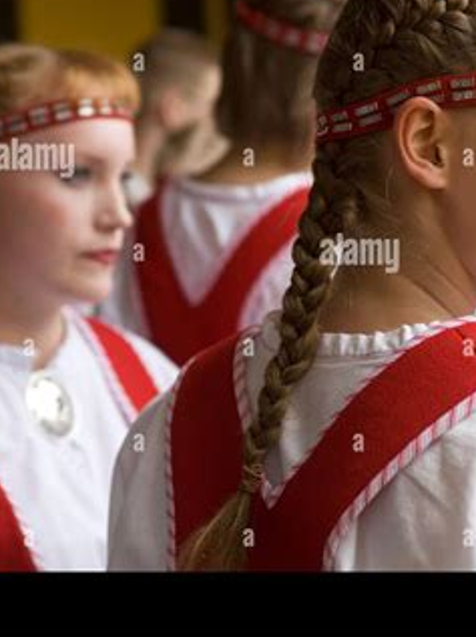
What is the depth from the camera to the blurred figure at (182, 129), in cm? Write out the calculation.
Opposite edges: (157, 32), (149, 195)
Physical size parallel to the image plane ≈ 24.7 cm
Size in pixels = √((157 − 149)² + (195 − 32)²) = 163 px
Focal length ≈ 2730 px
Distance = focal length × physical size / size in pixels = 2730 × 24.7 / 163 = 413.7 cm
